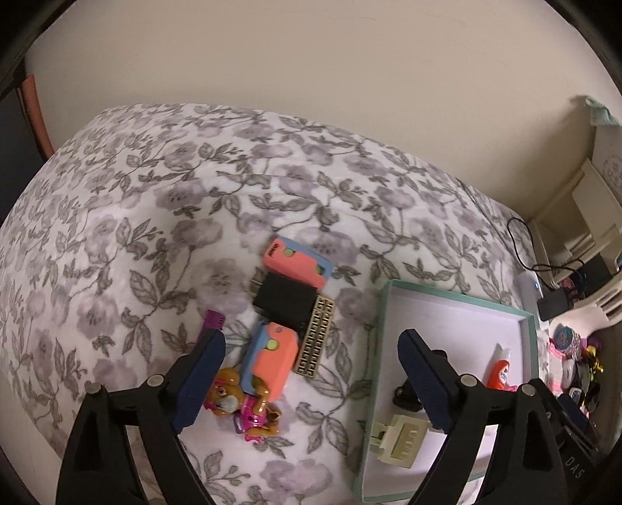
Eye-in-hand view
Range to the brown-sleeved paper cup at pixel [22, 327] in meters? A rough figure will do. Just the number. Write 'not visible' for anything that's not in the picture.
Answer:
not visible
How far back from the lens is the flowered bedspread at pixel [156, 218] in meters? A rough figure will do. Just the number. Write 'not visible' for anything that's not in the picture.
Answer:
0.26
